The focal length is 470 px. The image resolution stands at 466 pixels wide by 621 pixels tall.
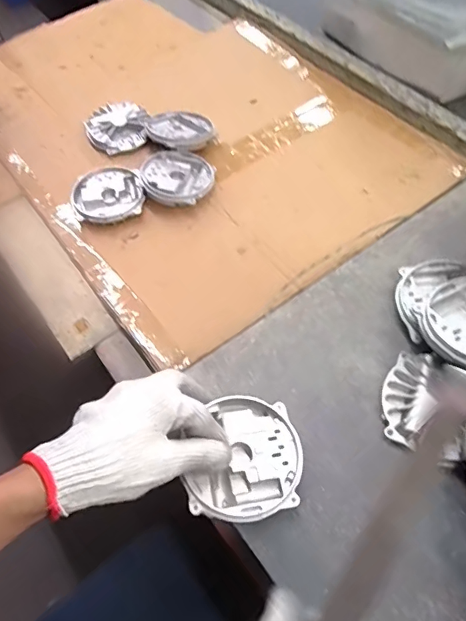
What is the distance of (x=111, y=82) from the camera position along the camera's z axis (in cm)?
93.7

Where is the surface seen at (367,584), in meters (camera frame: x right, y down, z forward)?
(0.078, 0.159, 0.275)

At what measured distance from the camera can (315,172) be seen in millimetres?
762

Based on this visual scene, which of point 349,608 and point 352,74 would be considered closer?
point 349,608

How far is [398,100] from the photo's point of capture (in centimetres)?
81.0

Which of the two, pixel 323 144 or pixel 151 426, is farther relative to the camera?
pixel 323 144

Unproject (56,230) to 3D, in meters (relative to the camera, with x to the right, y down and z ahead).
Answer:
(-0.265, -0.119, 0.703)

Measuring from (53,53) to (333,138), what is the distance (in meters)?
0.59

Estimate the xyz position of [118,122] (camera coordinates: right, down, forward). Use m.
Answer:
(-0.193, -0.315, 0.795)

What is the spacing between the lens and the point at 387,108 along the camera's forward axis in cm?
82.6

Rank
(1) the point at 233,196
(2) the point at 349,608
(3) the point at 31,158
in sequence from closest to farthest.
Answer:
(2) the point at 349,608, (1) the point at 233,196, (3) the point at 31,158

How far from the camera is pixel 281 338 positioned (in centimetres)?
51.3

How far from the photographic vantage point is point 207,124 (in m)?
0.78

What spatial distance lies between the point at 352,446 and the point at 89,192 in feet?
1.72

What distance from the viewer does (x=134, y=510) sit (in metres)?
0.69

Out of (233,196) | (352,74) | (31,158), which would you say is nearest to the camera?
(233,196)

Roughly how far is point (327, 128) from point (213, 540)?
668 mm

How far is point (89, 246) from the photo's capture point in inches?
26.92

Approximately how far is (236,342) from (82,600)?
0.32 meters

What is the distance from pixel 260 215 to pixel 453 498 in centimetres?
44.6

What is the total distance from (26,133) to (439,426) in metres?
0.84

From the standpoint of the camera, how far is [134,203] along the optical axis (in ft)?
2.32
